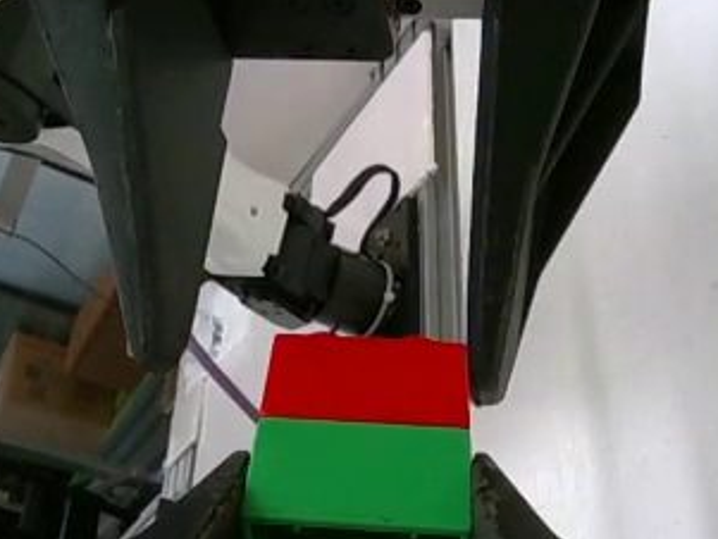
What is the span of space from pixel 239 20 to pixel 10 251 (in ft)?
16.459

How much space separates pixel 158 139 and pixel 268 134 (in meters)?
0.896

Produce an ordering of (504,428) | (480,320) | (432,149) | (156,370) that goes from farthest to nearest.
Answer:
(432,149), (504,428), (156,370), (480,320)

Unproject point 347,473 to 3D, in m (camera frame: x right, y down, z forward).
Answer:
(-0.002, 0.029, 0.129)

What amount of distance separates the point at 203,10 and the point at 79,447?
4.807 metres

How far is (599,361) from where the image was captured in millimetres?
501

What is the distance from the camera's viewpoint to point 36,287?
5104mm

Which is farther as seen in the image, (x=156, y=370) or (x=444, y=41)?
(x=444, y=41)

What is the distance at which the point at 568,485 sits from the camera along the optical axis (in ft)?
1.589

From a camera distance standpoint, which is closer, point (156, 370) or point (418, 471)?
point (418, 471)

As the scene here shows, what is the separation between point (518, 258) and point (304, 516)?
62 mm

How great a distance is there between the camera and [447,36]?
0.869 meters

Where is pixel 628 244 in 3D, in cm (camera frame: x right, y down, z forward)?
(15.0, -1.3, 51.6)

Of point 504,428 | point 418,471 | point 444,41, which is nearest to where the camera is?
point 418,471

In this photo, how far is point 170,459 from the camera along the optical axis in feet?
3.877

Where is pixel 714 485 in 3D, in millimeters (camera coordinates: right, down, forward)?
(157, 95, 397)

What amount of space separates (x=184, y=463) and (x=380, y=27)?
0.987 m

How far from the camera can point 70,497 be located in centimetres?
241.6

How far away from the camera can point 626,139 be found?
55.6 centimetres

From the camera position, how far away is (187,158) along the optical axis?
0.192 meters

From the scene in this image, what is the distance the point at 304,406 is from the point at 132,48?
2.86 inches

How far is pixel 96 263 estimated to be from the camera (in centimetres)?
501.7

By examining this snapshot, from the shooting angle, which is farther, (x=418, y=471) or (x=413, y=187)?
(x=413, y=187)
